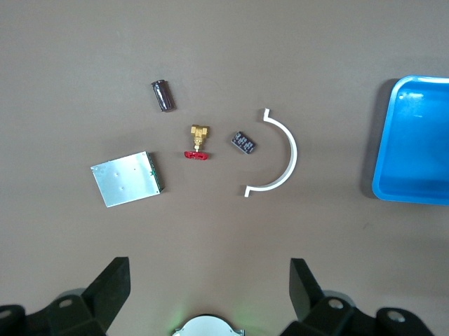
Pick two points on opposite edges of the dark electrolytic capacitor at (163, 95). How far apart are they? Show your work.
Real size ≈ 6.3 cm
Edge pixels: (158, 80), (169, 110)
Apparent size = sqrt((169 - 158)^2 + (110 - 80)^2) = 32 px
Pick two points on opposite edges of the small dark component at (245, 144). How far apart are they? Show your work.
Real size ≈ 4.9 cm
Edge pixels: (234, 135), (252, 150)
Apparent size = sqrt((252 - 234)^2 + (150 - 135)^2) = 23 px
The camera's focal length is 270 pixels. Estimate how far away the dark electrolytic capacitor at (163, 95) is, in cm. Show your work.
Depth = focal length * real size / apparent size = 270 * 6.3 / 32 = 53.2 cm
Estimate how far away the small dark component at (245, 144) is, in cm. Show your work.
Depth = focal length * real size / apparent size = 270 * 4.9 / 23 = 57.5 cm
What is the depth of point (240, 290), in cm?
69.1
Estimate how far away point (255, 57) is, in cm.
56.3
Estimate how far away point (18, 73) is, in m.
0.581
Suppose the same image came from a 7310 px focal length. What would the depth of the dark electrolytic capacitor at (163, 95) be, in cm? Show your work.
Depth = focal length * real size / apparent size = 7310 * 6.3 / 32 = 1439.2 cm
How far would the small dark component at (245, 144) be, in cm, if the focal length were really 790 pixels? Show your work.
Depth = focal length * real size / apparent size = 790 * 4.9 / 23 = 168.3 cm
